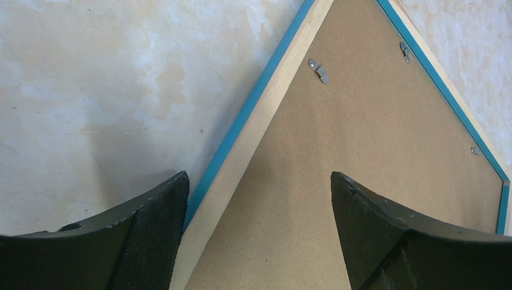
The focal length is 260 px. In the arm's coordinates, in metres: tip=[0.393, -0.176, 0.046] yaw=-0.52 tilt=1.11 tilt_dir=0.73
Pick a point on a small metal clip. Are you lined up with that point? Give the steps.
Small metal clip: at (317, 67)
Where the gripper would land, going straight down: (240, 179)
Offset right in the image ≈ 0.067 m
Offset up in the image ≈ 0.091 m
Image right, in the arm's axes = (cos(yaw), sin(yaw)) = (cos(-0.52), sin(-0.52)) = (0.868, -0.497)
Image up, in the arm's axes = (-sin(yaw), cos(yaw)) = (0.497, 0.868)
Move = offset right × image right + offset up × image up = 0.067 × (0.868, -0.497) + 0.091 × (0.497, 0.868) = (0.103, 0.046) m
Target = tip + move = (0.393, -0.176) + (0.103, 0.046) = (0.496, -0.130) m
Distance to move = √(0.103² + 0.046²) = 0.113 m
Lined up (within 0.02 m)? 0.113 ≥ 0.02, so no
